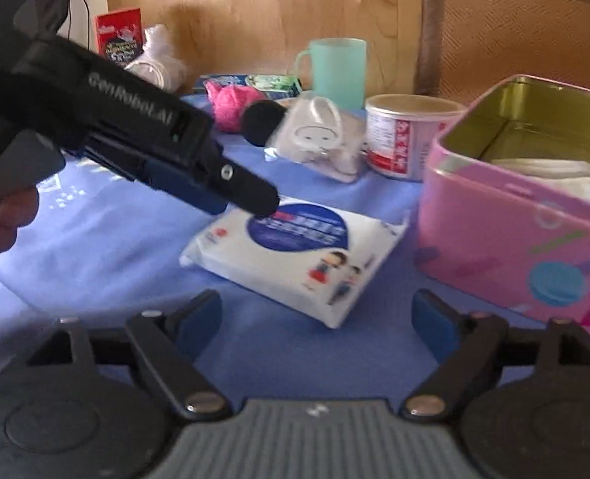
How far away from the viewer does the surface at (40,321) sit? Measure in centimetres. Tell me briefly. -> Close to 17.1 centimeters.
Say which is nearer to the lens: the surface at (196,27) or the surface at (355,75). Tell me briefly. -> The surface at (355,75) is nearer the lens.
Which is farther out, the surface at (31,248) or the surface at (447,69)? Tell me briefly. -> Looks like the surface at (447,69).
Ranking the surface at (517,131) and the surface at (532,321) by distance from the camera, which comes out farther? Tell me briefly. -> The surface at (517,131) is farther.
